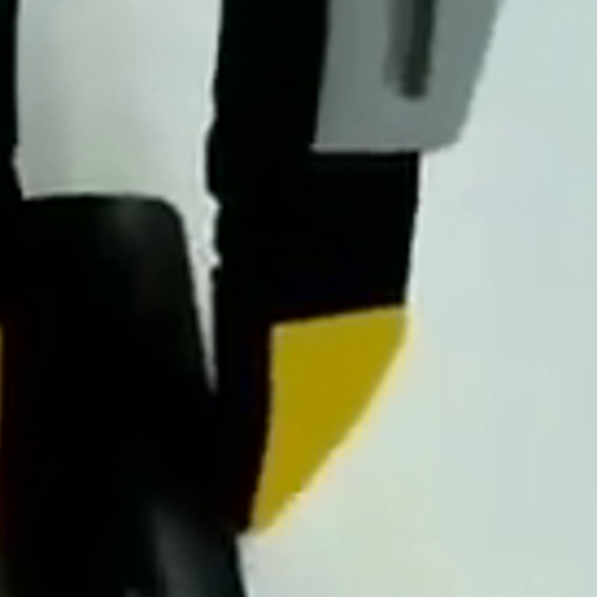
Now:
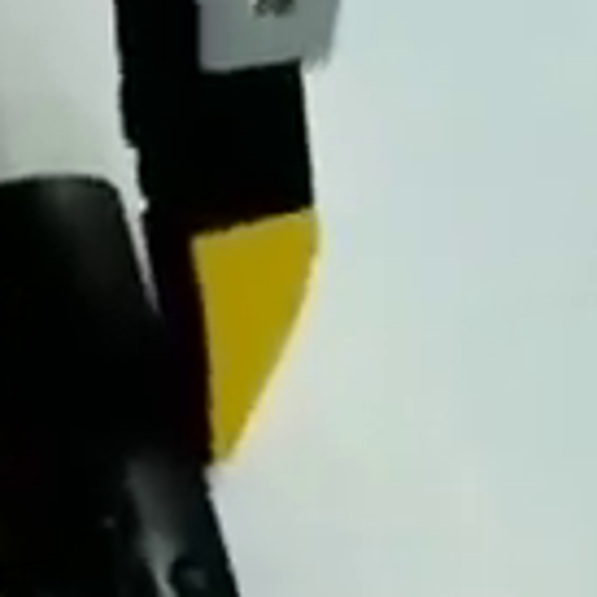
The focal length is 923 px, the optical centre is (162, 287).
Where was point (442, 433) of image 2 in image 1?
[482, 508]
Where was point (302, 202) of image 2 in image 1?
[395, 297]
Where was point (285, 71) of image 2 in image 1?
[403, 158]
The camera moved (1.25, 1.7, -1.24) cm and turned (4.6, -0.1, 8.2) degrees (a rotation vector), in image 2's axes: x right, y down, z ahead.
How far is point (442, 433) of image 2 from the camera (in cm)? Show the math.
Same point in image 1: (482, 508)
Lens distortion: too large to triangulate
Depth by eye ≈ 17.3 cm
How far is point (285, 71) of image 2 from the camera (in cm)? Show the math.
Same point in image 1: (403, 158)
Lens distortion: too large to triangulate
Depth by eye ≈ 13.1 cm
